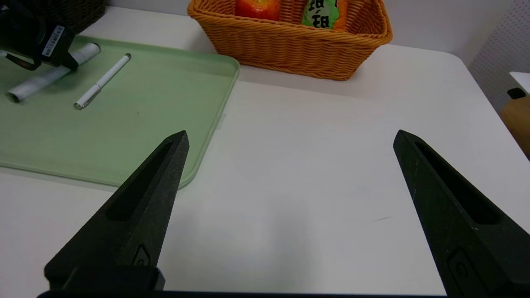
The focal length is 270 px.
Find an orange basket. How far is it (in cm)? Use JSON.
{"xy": [282, 46], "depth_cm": 39.4}
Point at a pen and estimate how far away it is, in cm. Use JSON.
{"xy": [83, 102], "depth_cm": 34.1}
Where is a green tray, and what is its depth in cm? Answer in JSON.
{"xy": [162, 98], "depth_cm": 36.8}
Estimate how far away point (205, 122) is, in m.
0.342
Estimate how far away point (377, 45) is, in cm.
35.4
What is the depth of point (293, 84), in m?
0.421
